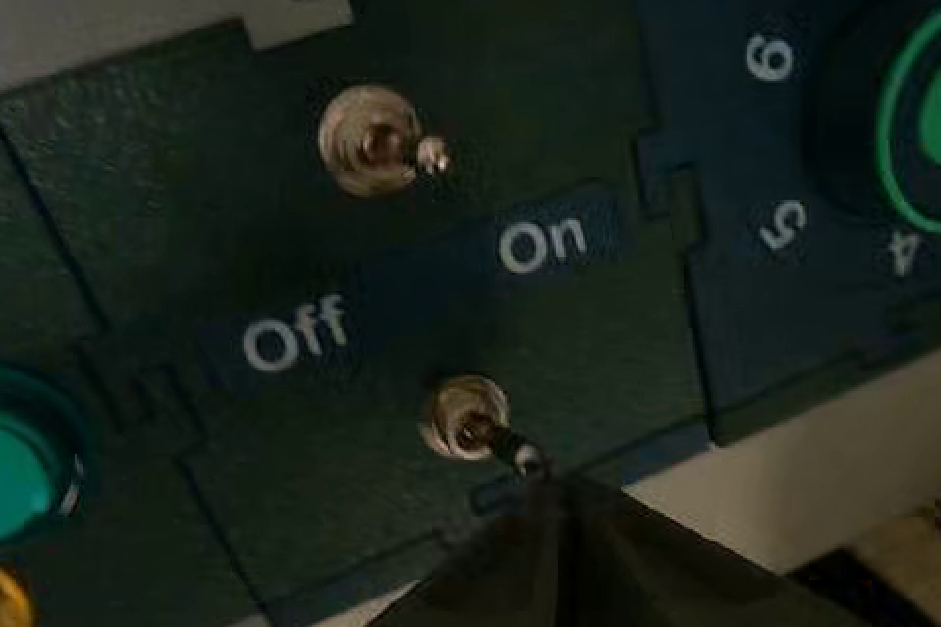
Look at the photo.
**Could you tell me the width of the top switch @ (370, 138)? Measure in inches. Digits only.**
0.7

**farther from camera: the top switch @ (370, 138) or the bottom switch @ (472, 423)?**
bottom switch

